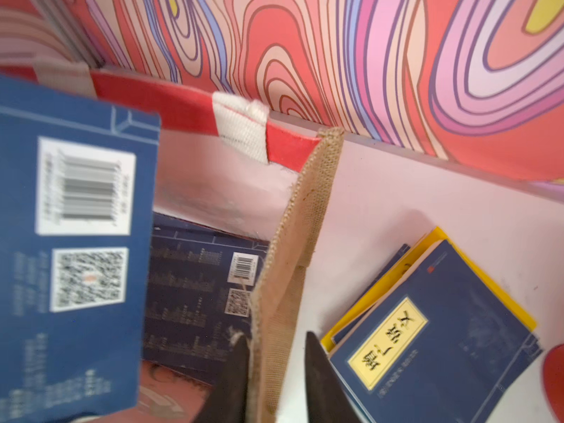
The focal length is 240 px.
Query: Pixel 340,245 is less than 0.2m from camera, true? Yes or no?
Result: no
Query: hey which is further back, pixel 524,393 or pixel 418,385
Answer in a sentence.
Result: Pixel 524,393 is the more distant one.
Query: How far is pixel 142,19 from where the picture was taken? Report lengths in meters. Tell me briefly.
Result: Around 0.432m.
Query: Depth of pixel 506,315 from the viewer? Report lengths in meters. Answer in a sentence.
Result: I'd estimate 0.261m.
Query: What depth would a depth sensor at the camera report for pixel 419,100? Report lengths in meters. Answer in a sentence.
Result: The camera is 0.372m from pixel 419,100.
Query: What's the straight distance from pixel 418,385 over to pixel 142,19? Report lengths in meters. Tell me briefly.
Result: Estimated: 0.658m.
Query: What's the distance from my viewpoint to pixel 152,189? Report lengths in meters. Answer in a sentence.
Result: Its depth is about 0.116m.
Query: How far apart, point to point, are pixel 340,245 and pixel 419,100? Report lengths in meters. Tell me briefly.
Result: Just about 0.246m.
